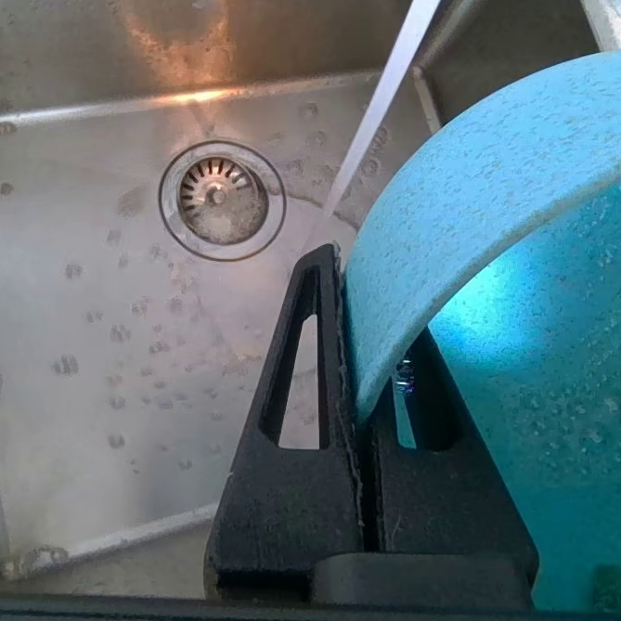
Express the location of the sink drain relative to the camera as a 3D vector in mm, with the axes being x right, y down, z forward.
(-54, -87, 544)
